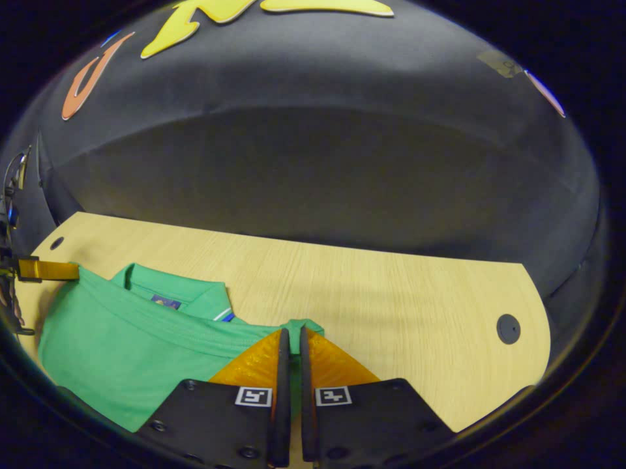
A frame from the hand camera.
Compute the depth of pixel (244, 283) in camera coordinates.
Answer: 20 cm
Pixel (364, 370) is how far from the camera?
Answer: 8 cm
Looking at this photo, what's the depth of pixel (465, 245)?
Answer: 26 cm
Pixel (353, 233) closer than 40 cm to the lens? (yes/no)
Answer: yes
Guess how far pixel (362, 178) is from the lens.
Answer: 22 cm
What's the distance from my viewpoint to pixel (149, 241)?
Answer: 25 cm
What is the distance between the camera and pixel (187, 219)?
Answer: 28 cm
